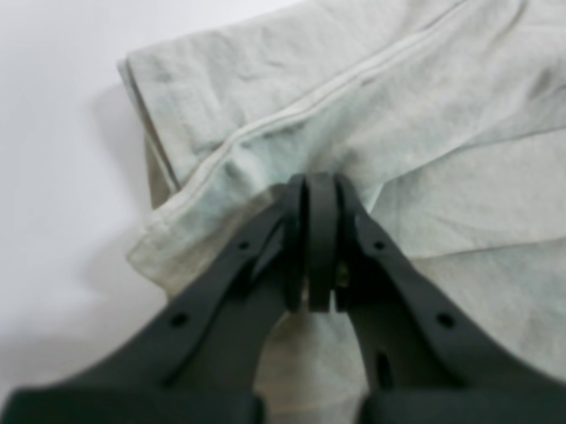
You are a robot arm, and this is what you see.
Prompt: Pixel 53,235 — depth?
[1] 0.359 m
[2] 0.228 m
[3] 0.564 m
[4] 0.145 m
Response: 4

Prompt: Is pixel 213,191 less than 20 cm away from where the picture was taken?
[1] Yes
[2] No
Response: 1

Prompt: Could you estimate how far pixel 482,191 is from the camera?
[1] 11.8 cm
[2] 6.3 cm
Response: 1

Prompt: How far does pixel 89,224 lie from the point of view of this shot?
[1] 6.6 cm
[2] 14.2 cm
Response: 2

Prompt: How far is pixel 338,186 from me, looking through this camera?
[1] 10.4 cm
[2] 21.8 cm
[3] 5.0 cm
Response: 1

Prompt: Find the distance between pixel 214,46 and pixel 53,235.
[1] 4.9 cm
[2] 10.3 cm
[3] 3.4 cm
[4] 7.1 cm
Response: 2

